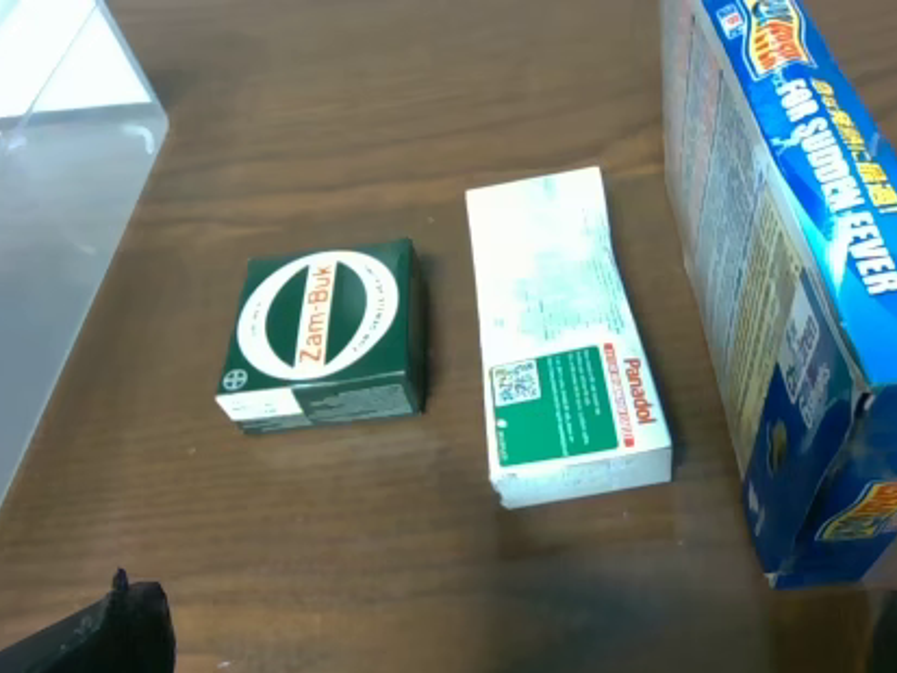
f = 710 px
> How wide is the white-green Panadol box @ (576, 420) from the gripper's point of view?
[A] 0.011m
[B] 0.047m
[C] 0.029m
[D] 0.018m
B
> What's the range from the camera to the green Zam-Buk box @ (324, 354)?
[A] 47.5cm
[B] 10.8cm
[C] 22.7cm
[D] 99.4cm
C
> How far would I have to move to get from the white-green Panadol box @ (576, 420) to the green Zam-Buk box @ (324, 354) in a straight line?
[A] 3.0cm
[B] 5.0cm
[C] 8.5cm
C
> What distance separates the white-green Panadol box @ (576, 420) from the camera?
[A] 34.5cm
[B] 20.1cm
B
